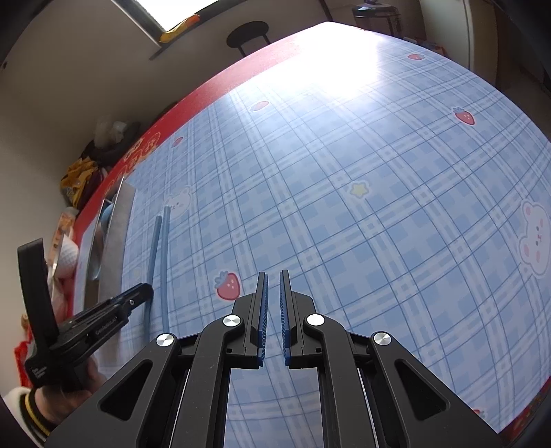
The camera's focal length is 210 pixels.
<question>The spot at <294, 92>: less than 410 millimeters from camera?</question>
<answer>yes</answer>
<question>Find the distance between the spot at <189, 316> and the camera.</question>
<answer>181 millimeters</answer>
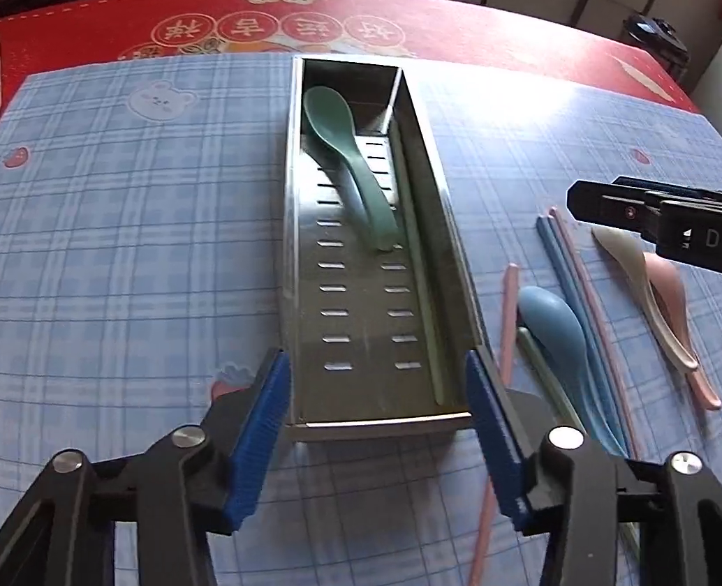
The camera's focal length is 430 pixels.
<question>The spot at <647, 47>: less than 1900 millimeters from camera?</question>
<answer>yes</answer>
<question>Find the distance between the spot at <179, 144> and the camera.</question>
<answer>287 millimeters</answer>
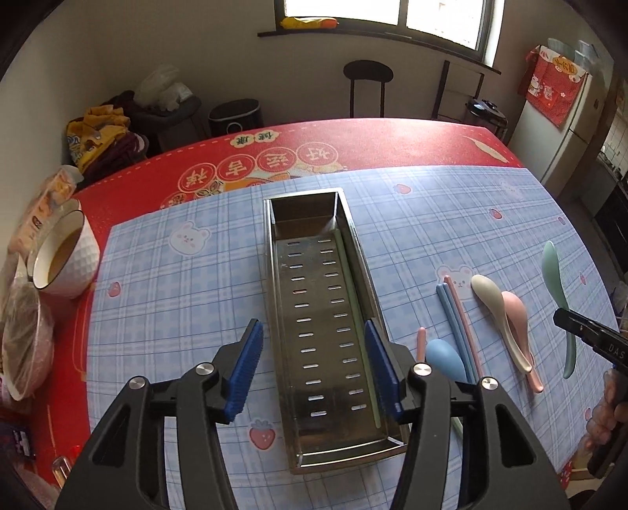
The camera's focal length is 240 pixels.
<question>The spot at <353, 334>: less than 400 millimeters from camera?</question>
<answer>yes</answer>
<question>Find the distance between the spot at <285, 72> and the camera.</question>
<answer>875 millimeters</answer>
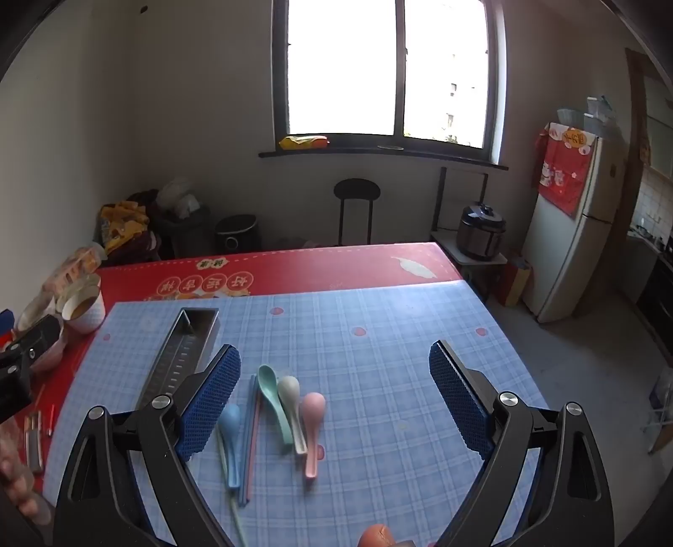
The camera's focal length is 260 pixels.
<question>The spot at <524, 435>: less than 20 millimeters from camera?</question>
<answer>no</answer>
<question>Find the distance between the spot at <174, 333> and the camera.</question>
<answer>449 millimeters</answer>
